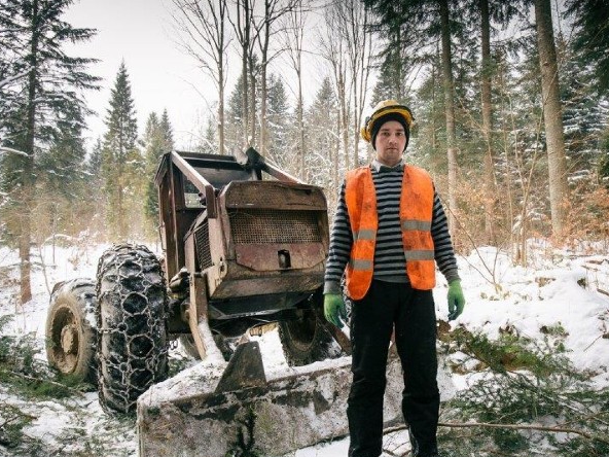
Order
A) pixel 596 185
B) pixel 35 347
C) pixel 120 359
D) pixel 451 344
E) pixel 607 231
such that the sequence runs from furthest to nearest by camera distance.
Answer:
1. pixel 596 185
2. pixel 607 231
3. pixel 35 347
4. pixel 451 344
5. pixel 120 359

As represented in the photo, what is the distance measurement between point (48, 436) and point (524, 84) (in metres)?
9.80

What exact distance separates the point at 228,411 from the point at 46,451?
61.2 inches

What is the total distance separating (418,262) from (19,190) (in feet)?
58.4

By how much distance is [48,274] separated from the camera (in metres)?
18.9

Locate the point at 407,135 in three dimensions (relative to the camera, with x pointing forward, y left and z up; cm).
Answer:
(232, -64, 57)

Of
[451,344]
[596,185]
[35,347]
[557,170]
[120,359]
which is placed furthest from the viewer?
[596,185]

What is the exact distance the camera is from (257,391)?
2365 millimetres

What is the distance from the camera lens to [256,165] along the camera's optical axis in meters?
4.27

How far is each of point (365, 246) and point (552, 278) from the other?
4141 millimetres

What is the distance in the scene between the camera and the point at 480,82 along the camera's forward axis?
515 inches

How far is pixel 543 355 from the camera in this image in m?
3.01

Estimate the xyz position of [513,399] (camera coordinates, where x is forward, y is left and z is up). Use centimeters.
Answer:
(243, -145, -119)

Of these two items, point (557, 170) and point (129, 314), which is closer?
point (129, 314)

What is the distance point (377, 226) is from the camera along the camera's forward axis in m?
2.13

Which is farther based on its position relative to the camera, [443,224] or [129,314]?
[129,314]

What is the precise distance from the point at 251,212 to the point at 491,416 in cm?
227

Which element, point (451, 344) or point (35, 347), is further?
point (35, 347)

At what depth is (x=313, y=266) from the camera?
311cm

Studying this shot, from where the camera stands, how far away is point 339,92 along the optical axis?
18041 millimetres

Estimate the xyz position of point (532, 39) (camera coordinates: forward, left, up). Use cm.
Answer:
(1321, -815, 668)

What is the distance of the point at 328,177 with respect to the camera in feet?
90.1

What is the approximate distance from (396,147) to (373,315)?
97cm
